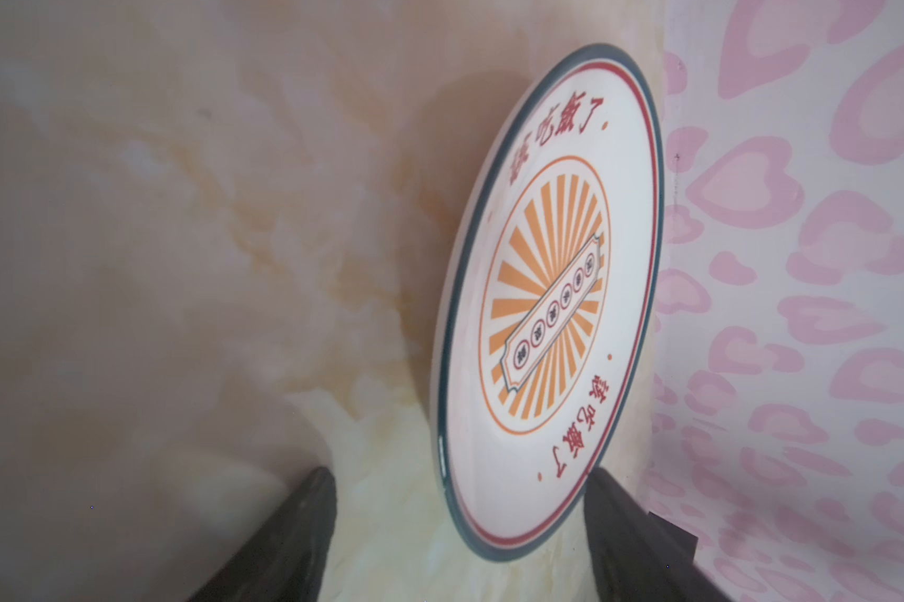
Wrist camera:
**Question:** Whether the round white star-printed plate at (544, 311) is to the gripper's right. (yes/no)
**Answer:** Yes

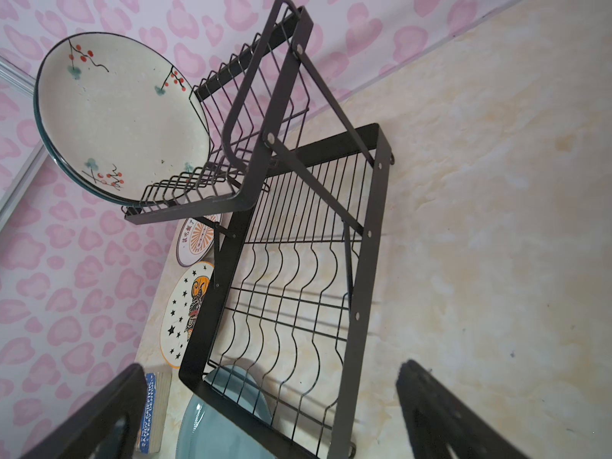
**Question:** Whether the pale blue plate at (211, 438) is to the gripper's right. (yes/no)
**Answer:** No

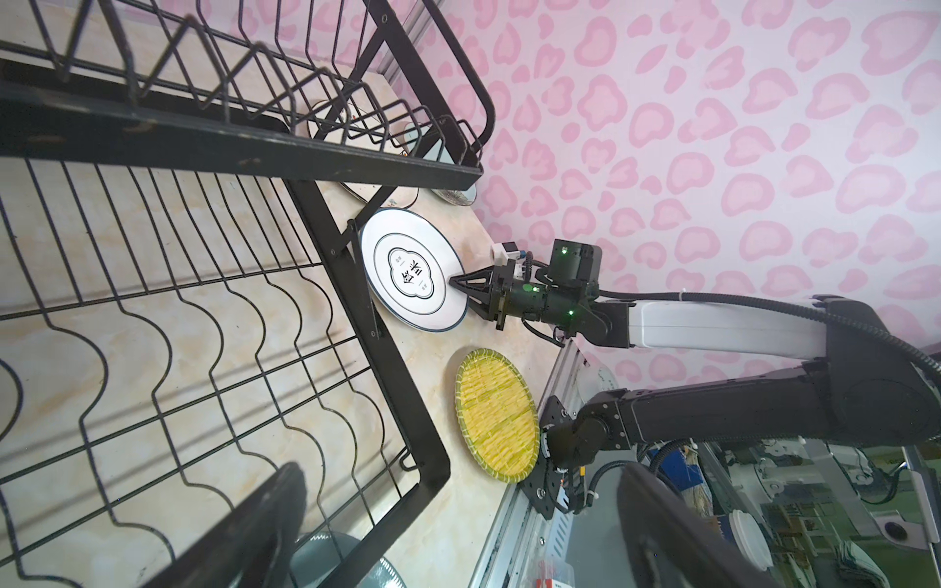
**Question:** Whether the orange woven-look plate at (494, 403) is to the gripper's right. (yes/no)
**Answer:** Yes

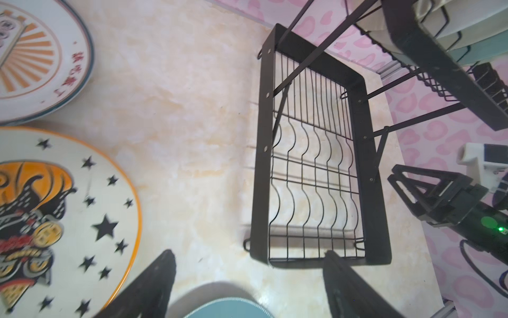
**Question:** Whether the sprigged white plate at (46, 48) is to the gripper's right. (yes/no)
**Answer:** No

